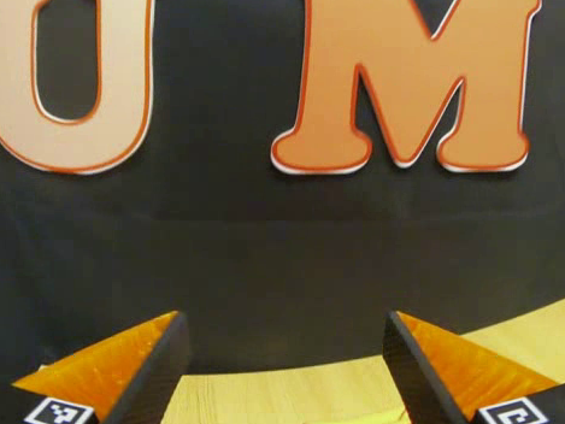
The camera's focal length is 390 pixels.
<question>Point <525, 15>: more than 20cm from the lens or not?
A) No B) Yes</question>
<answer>B</answer>
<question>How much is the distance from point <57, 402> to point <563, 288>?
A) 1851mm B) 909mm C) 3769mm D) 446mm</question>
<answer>B</answer>
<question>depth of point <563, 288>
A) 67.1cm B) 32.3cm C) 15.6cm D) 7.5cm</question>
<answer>A</answer>
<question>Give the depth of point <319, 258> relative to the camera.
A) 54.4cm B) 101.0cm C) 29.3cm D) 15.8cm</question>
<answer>A</answer>
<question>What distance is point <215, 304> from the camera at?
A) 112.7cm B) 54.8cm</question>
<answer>B</answer>
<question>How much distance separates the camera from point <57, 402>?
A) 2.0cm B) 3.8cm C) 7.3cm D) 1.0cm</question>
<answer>C</answer>
